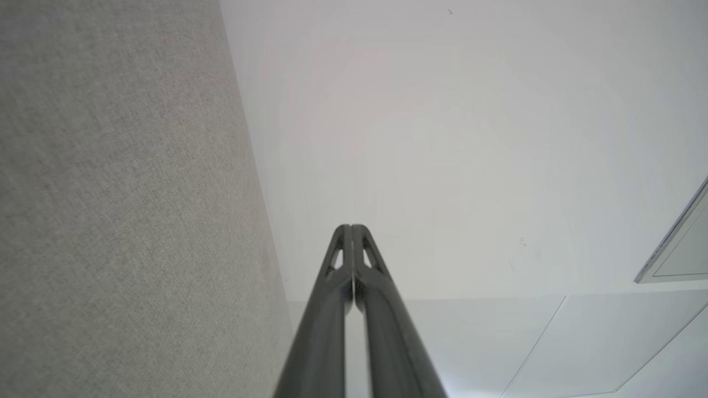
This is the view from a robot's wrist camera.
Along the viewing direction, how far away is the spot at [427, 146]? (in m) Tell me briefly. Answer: The spot at [427, 146] sits 0.547 metres from the camera.
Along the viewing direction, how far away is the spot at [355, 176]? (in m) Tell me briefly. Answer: The spot at [355, 176] sits 0.597 metres from the camera.
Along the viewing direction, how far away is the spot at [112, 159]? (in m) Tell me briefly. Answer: The spot at [112, 159] sits 0.154 metres from the camera.
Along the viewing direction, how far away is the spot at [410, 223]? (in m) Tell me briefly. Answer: The spot at [410, 223] sits 0.647 metres from the camera.
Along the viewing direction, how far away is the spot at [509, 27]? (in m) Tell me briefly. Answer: The spot at [509, 27] sits 0.424 metres from the camera.
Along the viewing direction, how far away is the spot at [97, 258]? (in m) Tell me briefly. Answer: The spot at [97, 258] sits 0.143 metres from the camera.
